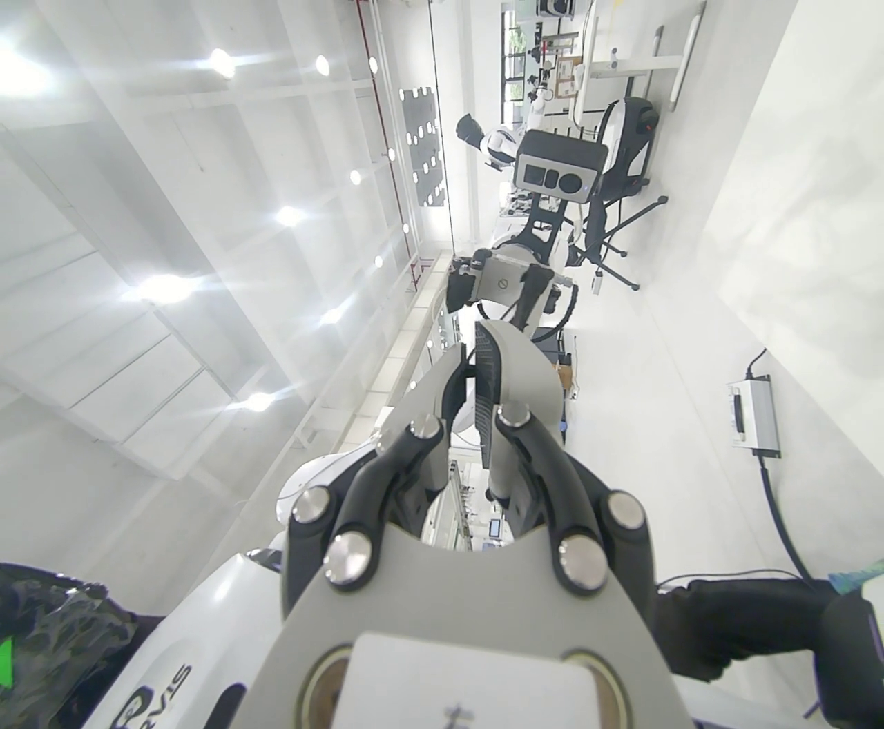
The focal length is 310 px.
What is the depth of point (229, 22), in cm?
319.9
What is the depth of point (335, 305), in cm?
485.5
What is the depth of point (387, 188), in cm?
574.3
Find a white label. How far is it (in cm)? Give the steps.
Location: (469, 683)
Edges: (344, 681), (595, 681)
Span in pixels = 595 - 344 = 251 px
Actual span ≈ 3.6 cm
Depth = focal length · actual span / span in pixels = 310 · 3.6 / 251 = 4.4 cm
